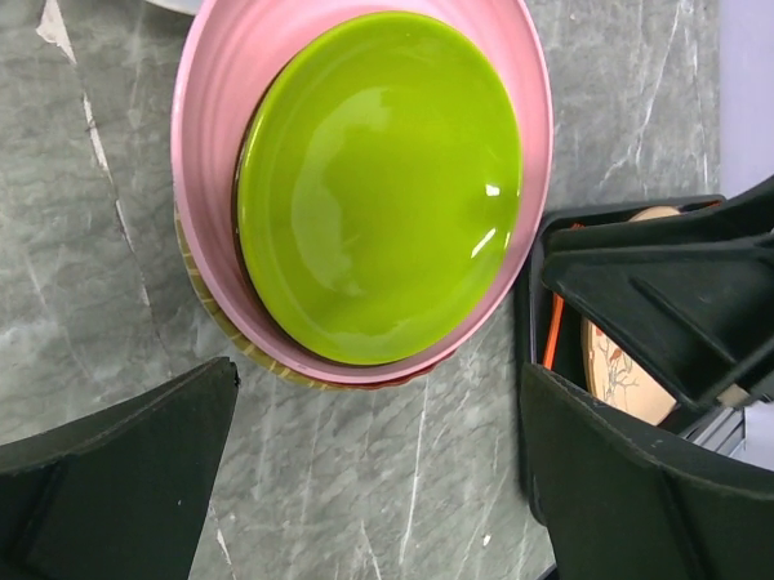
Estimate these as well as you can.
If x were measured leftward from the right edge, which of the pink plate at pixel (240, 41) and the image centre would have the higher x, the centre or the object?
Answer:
the object
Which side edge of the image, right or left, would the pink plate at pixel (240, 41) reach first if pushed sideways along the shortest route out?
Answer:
left
